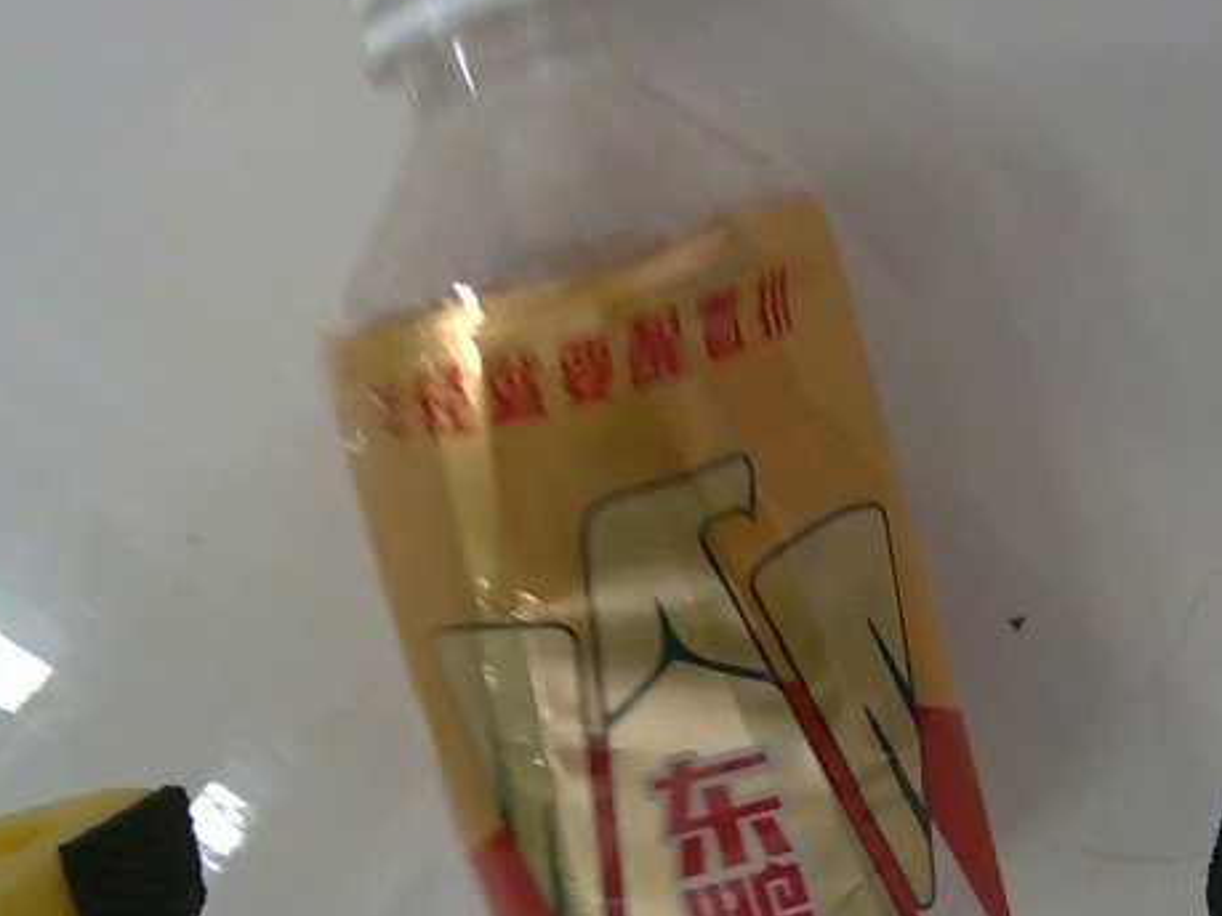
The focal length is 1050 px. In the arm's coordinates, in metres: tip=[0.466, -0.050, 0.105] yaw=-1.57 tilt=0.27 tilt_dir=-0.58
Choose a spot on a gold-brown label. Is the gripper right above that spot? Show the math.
Gold-brown label: at (653, 563)
Going straight down, the gripper lands at: (675, 725)
Error right in the picture ~ -0.003 m
Error up in the picture ~ 0.019 m
Picture right, in the arm's axes = (cos(yaw), sin(yaw)) = (cos(-1.57), sin(-1.57)) = (0.001, -1.000)
Picture up, in the arm's axes = (-sin(yaw), cos(yaw)) = (1.000, 0.001)
Move = error right * picture right + error up * picture up = -0.003 * (0.001, -1.000) + 0.019 * (1.000, 0.001) = (0.019, 0.003) m
Goal = tip + move = (0.466, -0.050) + (0.019, 0.003) = (0.485, -0.047) m
Distance to move = sqrt(0.019**2 + 0.003**2) = 0.019 m
Lined up (within 0.02 m)? 0.019 < 0.02, so yes
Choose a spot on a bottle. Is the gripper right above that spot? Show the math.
Bottle: at (611, 414)
Going straight down, the gripper lands at: (675, 725)
Error right in the picture ~ -0.007 m
Error up in the picture ~ 0.035 m
Picture right, in the arm's axes = (cos(yaw), sin(yaw)) = (cos(-1.57), sin(-1.57)) = (0.001, -1.000)
Picture up, in the arm's axes = (-sin(yaw), cos(yaw)) = (1.000, 0.001)
Move = error right * picture right + error up * picture up = -0.007 * (0.001, -1.000) + 0.035 * (1.000, 0.001) = (0.035, 0.007) m
Goal = tip + move = (0.466, -0.050) + (0.035, 0.007) = (0.501, -0.043) m
Distance to move = sqrt(0.035**2 + 0.007**2) = 0.036 m
Lined up (within 0.02 m)? 0.036 >= 0.02, so no
